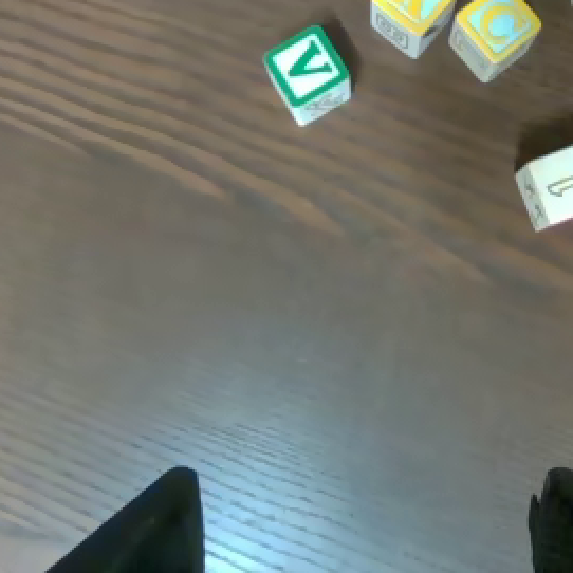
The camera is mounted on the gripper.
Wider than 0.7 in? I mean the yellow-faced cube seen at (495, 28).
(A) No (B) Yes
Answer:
B
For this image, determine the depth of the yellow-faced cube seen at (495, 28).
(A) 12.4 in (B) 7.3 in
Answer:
A
